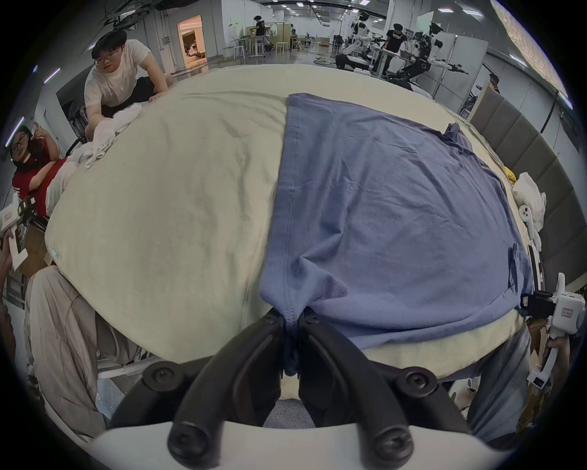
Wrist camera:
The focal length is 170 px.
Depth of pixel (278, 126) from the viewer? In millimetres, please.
Maybe 269 mm.

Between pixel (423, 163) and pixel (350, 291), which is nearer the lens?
Should be pixel (350, 291).

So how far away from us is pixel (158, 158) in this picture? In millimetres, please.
Looks like 221 mm.

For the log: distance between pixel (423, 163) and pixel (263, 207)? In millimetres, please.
About 274 mm.

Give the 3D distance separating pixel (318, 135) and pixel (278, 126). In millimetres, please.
They're about 76 mm apart.

